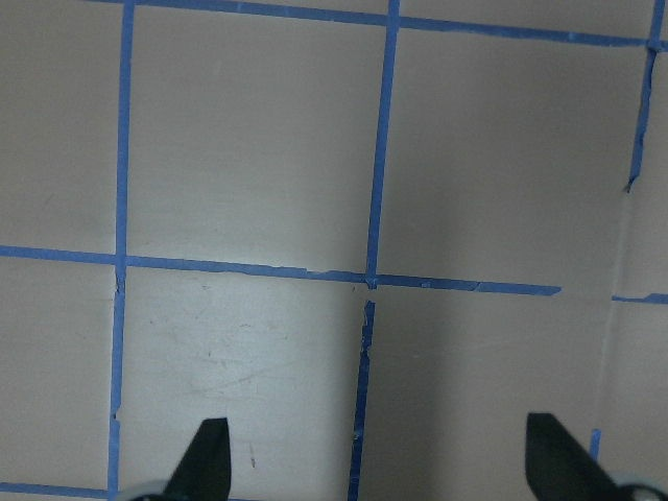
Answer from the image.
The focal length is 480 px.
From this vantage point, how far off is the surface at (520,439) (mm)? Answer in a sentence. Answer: In camera coordinates, the surface at (520,439) has a depth of 491 mm.
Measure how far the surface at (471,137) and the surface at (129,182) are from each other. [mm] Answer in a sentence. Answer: The vector from the surface at (471,137) to the surface at (129,182) has a length of 326 mm.
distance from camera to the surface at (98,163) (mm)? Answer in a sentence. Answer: The estimated depth of the surface at (98,163) from the camera is 455 mm.
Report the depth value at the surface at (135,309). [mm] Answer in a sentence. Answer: From where the picture was taken, the surface at (135,309) is about 470 mm away.
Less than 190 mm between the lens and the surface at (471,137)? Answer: no
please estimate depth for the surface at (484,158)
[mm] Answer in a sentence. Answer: The depth of the surface at (484,158) is 461 mm.
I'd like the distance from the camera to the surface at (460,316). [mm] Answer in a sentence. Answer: The depth of the surface at (460,316) is 477 mm.
